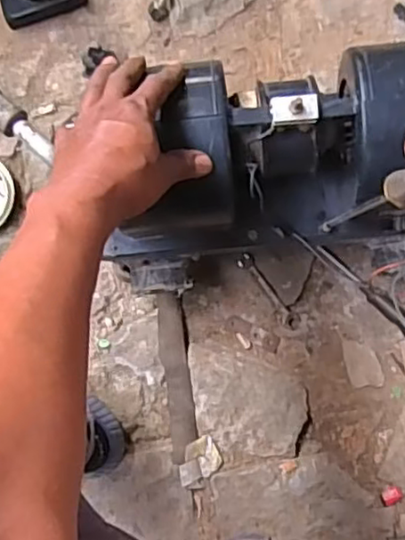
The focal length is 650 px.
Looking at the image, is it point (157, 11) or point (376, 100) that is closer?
point (376, 100)

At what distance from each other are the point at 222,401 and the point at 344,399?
5.80 inches

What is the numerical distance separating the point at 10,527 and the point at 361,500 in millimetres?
586

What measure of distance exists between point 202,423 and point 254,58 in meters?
0.452

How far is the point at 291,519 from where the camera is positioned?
2.422 ft

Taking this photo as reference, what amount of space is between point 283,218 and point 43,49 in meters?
0.426

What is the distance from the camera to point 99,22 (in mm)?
846

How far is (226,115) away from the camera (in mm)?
514

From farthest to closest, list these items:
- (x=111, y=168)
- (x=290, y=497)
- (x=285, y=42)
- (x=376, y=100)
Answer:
1. (x=285, y=42)
2. (x=290, y=497)
3. (x=376, y=100)
4. (x=111, y=168)

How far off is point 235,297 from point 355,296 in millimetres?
145

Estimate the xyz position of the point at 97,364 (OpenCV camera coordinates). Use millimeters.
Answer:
(-127, 117, 787)

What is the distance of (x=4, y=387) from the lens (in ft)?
0.928

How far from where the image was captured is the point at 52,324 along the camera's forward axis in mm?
322

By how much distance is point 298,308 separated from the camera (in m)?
0.783

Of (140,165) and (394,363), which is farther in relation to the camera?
(394,363)

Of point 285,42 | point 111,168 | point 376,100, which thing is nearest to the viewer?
point 111,168

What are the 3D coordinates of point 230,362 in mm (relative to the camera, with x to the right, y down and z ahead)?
(34, 114, 779)

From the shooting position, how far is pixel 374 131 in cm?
51.2

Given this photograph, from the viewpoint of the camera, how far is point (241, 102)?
1.820ft

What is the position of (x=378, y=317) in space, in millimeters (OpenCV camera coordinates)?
(213, 59, 775)

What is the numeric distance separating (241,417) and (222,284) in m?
0.164

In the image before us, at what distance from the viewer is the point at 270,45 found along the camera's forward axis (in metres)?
0.821

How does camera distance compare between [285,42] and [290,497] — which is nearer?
[290,497]
